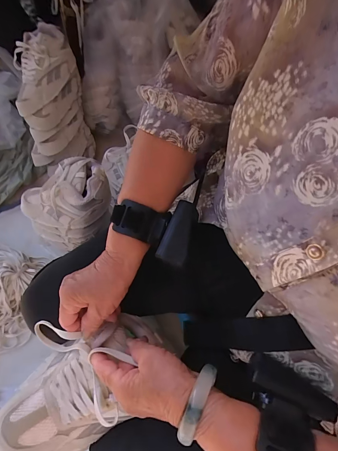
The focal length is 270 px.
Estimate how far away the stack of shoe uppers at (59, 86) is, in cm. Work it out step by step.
Endpoints: (38, 23), (68, 157)
Actual span ~ 39.9 cm
Span in the image = sqrt((68 - 38)**2 + (157 - 23)**2) = 137 px
Distance from the camera = focal length * actual span / span in the image = 270 * 39.9 / 137 = 78.6 cm
